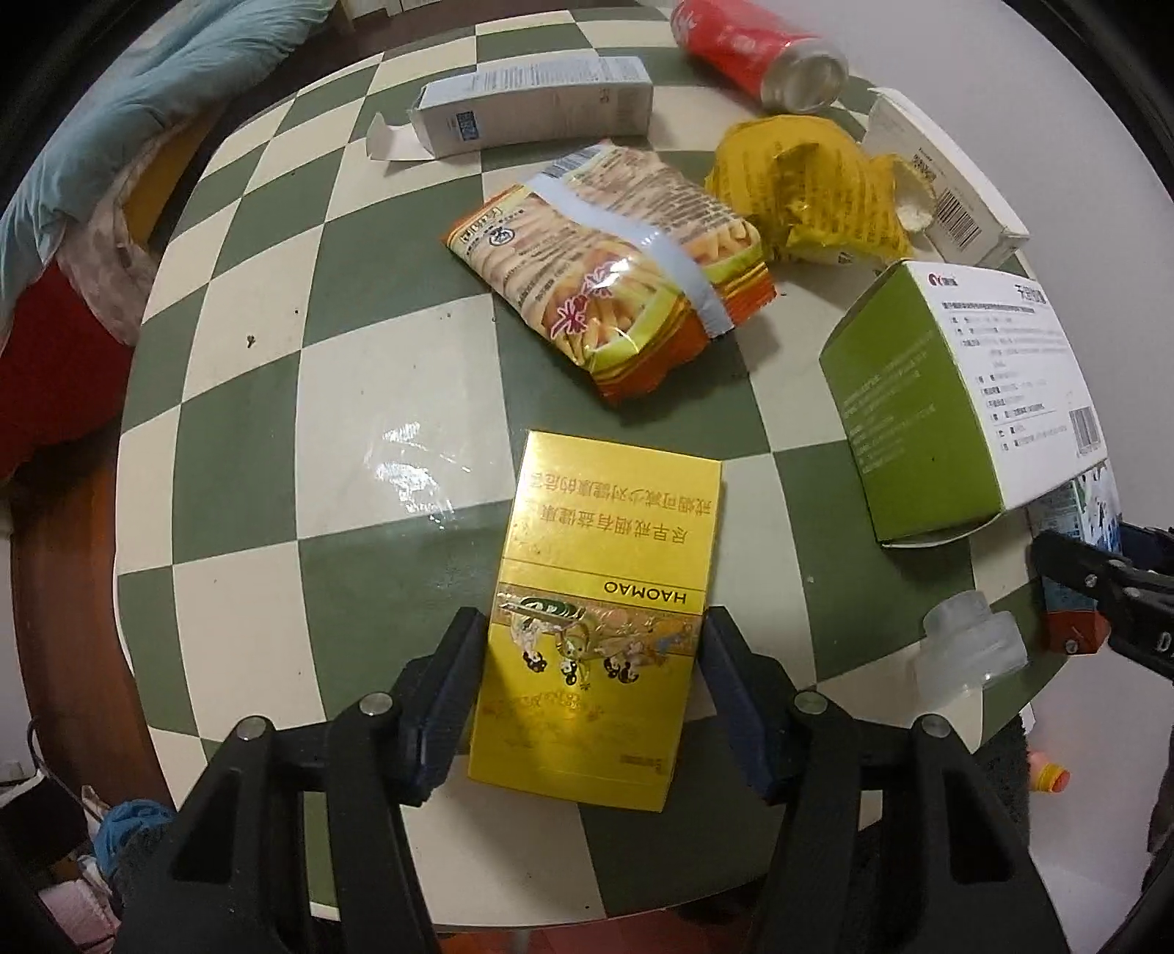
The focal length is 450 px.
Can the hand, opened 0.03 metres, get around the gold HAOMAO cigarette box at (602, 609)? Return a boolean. false
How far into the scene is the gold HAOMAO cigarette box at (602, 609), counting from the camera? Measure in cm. 11.8 centimetres
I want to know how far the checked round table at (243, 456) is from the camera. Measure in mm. 159 millimetres
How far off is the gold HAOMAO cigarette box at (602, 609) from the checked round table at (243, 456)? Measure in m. 0.173 metres
